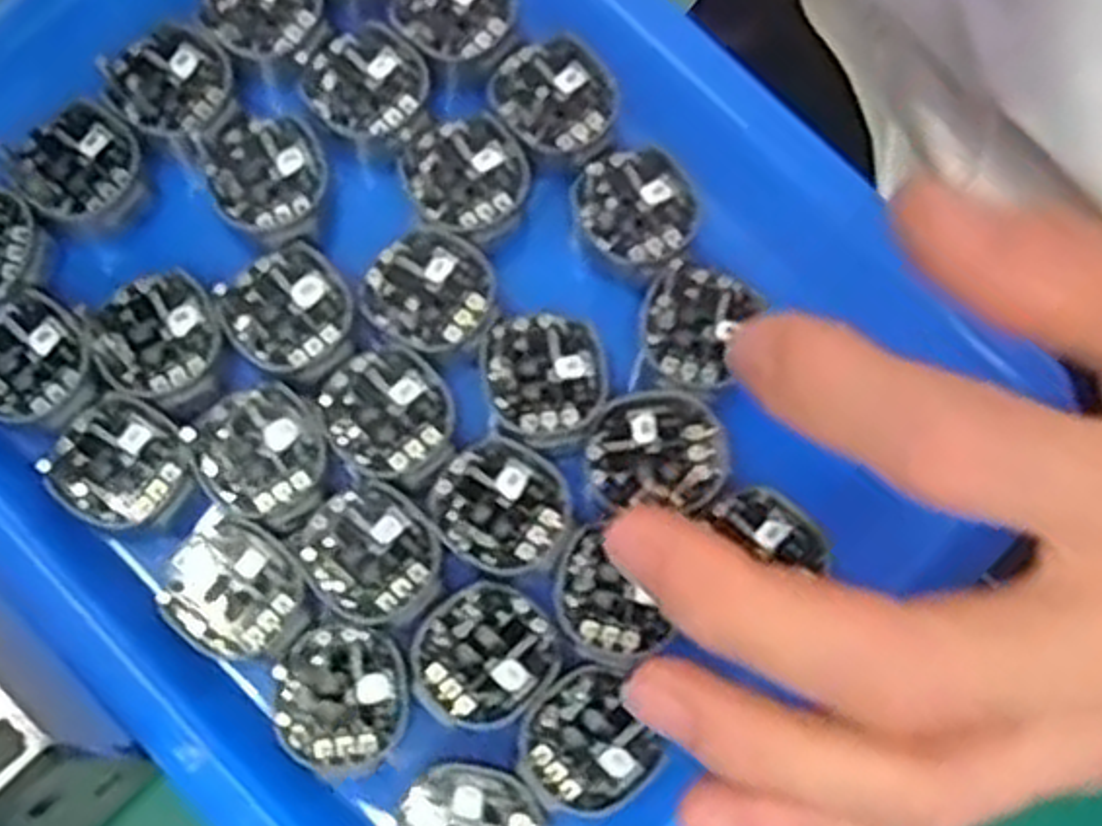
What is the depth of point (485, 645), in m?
0.24
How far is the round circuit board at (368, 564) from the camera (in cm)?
25.1
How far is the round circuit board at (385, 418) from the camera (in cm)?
25.7
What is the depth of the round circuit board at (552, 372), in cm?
26.0
